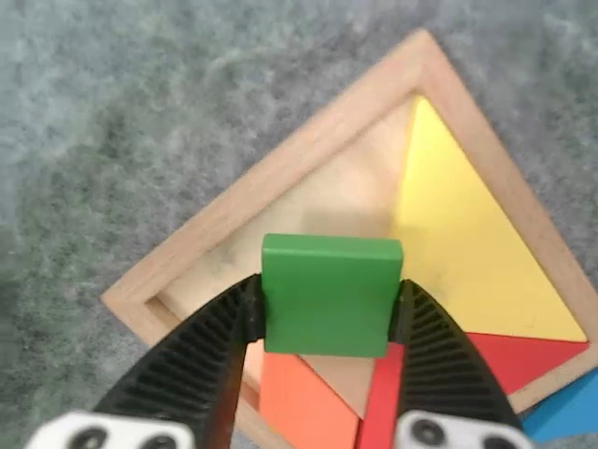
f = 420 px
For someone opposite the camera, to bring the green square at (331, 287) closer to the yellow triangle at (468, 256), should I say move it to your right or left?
Left.
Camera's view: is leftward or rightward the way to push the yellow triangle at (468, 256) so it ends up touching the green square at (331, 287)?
Leftward.
